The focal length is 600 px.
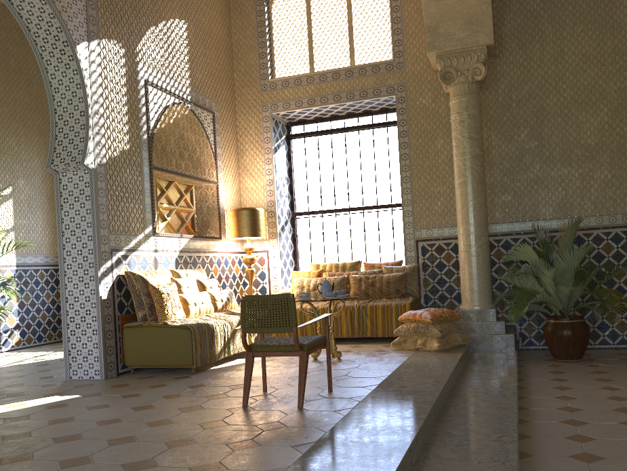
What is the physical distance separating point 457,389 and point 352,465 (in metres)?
3.61

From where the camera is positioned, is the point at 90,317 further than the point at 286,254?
No

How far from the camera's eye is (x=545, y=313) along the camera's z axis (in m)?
11.5

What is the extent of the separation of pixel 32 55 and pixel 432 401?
529 inches

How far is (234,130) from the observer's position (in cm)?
1366

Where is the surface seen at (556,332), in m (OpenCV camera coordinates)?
(4.10, 1.64, 9.97)

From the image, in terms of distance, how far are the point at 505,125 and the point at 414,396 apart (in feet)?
23.6

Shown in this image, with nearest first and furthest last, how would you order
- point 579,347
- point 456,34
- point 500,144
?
point 579,347
point 456,34
point 500,144

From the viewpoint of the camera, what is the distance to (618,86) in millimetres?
11264

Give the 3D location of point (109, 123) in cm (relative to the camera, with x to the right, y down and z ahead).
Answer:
(-316, -173, 945)

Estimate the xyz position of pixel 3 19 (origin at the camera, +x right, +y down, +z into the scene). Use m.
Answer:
(-7.15, -4.96, 14.24)

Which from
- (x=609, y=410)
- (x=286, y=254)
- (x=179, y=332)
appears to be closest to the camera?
(x=609, y=410)

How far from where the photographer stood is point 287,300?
6.38 meters

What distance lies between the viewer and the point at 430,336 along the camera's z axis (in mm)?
9852

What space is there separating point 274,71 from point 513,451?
10.7 m

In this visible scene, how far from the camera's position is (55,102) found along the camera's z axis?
30.1 feet

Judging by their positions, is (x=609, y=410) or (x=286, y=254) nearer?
(x=609, y=410)

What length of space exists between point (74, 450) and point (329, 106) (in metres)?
9.60

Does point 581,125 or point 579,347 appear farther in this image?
point 581,125

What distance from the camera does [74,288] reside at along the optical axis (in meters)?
8.99

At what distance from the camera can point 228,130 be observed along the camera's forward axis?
13.4 metres

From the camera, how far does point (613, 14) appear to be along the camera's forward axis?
447 inches

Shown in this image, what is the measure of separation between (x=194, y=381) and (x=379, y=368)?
8.53 feet
